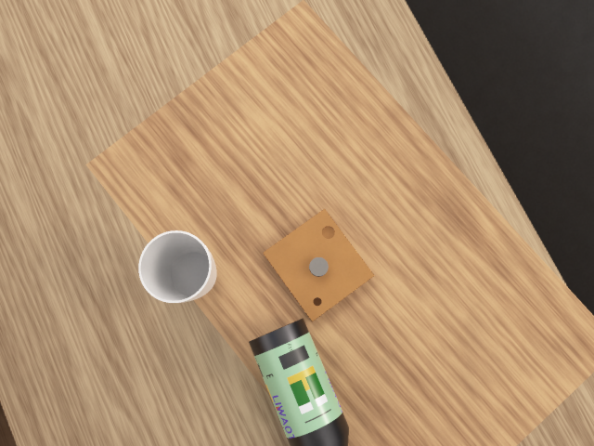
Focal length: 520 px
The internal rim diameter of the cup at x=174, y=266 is 0.06 meters.
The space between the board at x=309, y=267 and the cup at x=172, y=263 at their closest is 0.05 meters.
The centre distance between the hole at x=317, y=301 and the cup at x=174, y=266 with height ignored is 0.14 meters.
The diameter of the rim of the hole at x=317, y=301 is 0.01 meters.
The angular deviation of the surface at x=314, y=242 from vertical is 90 degrees.
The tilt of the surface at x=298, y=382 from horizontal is 4 degrees.
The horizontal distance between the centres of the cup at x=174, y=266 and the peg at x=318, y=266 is 0.13 meters.
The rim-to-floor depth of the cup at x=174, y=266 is 0.09 meters.
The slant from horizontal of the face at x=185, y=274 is 0 degrees.
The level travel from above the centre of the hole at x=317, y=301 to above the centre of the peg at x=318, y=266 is 0.04 meters.
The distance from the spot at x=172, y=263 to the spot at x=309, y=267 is 0.15 meters.
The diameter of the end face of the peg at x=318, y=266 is 0.02 meters.
